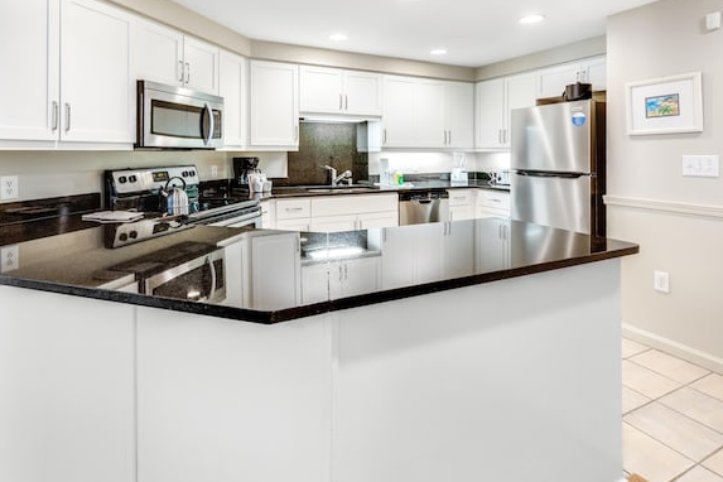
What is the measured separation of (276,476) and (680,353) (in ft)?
10.0

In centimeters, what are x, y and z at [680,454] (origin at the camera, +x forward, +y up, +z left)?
(218, -90, -135)

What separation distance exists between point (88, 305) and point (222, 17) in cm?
290

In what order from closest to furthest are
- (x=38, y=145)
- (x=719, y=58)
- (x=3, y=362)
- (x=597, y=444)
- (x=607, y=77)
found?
(x=3, y=362) → (x=597, y=444) → (x=38, y=145) → (x=719, y=58) → (x=607, y=77)

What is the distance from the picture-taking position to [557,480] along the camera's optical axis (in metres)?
1.60

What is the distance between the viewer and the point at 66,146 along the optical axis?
2.44 meters

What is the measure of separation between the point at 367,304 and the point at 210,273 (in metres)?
0.44

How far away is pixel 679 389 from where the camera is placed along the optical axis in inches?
110

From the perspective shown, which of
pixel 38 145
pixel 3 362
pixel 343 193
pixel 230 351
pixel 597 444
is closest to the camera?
pixel 230 351

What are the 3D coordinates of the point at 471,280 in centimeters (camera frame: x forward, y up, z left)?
(125, -10, -27)

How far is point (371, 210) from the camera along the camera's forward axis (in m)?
4.65

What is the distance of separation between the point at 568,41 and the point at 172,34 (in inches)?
126

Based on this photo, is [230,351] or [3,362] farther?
[3,362]

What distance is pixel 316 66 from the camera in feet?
14.8

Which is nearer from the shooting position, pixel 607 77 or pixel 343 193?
pixel 607 77

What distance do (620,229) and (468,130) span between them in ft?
7.69

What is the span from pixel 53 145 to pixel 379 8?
2189mm

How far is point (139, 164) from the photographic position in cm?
346

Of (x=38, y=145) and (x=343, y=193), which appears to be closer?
(x=38, y=145)

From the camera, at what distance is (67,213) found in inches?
111

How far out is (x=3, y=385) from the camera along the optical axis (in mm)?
1435

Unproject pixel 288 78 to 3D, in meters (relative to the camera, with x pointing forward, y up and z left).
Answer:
(4.40, 1.43, 0.64)

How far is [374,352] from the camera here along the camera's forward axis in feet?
3.99
